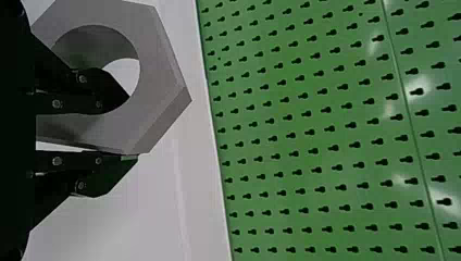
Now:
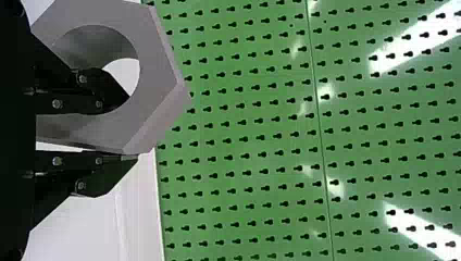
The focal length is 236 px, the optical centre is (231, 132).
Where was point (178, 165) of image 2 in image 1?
[244, 183]
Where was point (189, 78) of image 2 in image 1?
[249, 91]
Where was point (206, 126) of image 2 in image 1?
[269, 139]
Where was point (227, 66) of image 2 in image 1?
[287, 73]
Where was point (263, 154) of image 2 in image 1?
[339, 168]
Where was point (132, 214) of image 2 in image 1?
[198, 234]
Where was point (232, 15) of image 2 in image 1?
[289, 18]
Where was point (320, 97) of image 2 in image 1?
[409, 93]
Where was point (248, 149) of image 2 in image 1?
[319, 162]
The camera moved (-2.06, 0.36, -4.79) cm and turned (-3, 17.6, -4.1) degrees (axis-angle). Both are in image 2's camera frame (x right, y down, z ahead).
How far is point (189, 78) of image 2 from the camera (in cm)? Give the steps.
Match in image 1: (249, 91)
Lens distortion: small
With the camera's turn undone = (249, 91) rotated by (3, -17.6, 4.1) degrees = (179, 76)
Shift in x = 179 - 189 = -10 px
Pixels from centre = 179 - 231 = -52 px
Depth = (focal length * move right - pixels from centre * move ahead) / shift = (236 * (-2.06) - (-52) * (-4.79)) / (-10) = (-486.16 - 249.08) / (-10) = -735.24 / (-10) = 73.5 cm
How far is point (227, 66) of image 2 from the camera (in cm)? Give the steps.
Match in image 1: (287, 73)
Lens distortion: small
With the camera's turn undone = (287, 73) rotated by (3, -17.6, 4.1) degrees = (218, 63)
Shift in x = 218 - 227 = -9 px, too small to triangulate
Depth by eye ~ 70.7 cm
